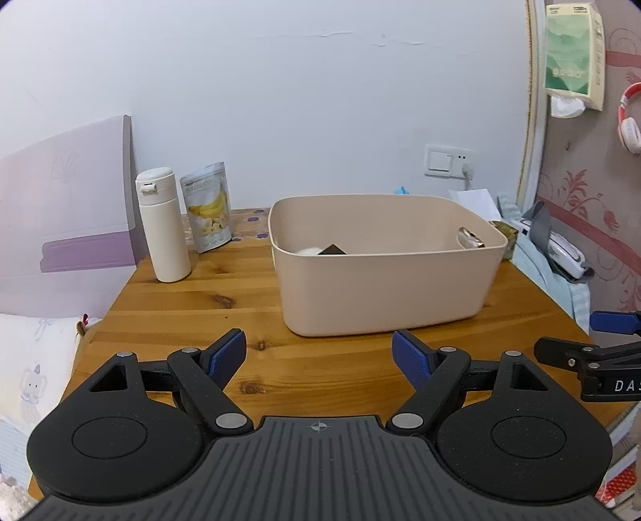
depth to the desk located at (192, 309) - 15.6 inches.
more distant of the banana chip pouch located at (208, 206) / the white bottle located at (162, 225) - The banana chip pouch.
pixel (271, 334) depth estimate - 14.2 inches.
sensor-to-pixel (116, 372) distance - 3.1 inches.
closer one (pixel (371, 169), pixel (171, 182)) - Pixel (171, 182).
